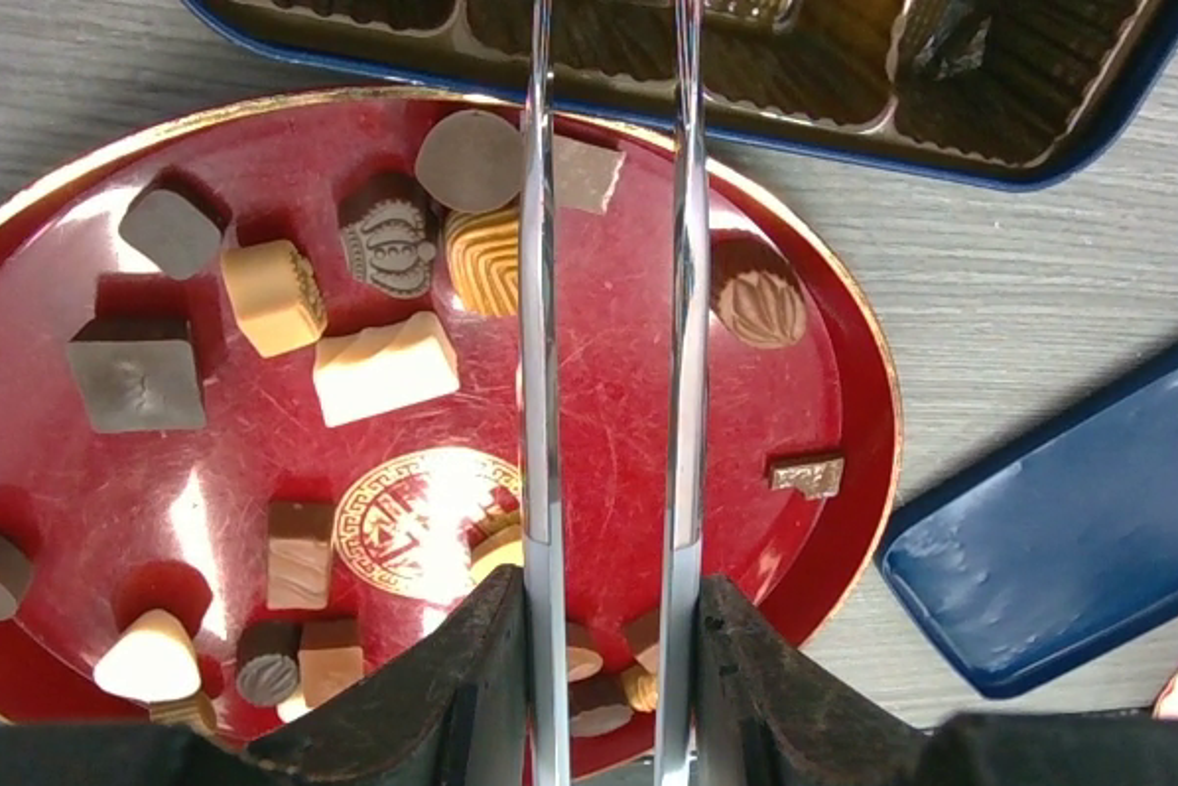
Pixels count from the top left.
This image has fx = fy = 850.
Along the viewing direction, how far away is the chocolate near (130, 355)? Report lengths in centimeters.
Approximately 20.2 centimeters.
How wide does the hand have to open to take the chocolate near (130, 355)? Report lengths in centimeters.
About 2.8 centimeters across.
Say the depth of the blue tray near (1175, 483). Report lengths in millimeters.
Looks like 363 millimeters.
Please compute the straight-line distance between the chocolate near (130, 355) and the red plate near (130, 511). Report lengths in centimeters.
I'd say 7.4 centimeters.
